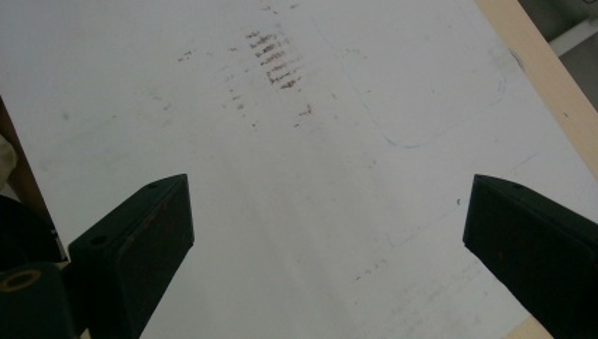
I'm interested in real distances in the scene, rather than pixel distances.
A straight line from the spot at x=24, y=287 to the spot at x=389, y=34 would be 371 mm long.
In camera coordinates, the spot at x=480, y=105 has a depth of 340 mm.
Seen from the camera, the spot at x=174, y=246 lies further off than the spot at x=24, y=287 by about 29 mm.
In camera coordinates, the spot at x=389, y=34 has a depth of 344 mm.
